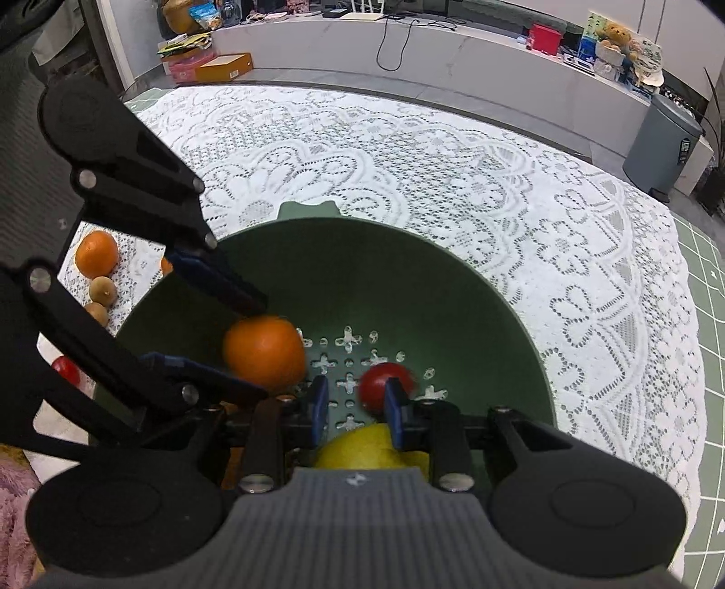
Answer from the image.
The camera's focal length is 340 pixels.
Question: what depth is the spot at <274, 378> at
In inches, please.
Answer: 6.1

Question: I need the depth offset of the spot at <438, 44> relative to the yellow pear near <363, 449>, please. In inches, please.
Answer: 39.7

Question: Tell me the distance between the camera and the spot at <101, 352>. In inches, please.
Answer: 2.9

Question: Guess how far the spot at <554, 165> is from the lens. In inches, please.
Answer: 12.9

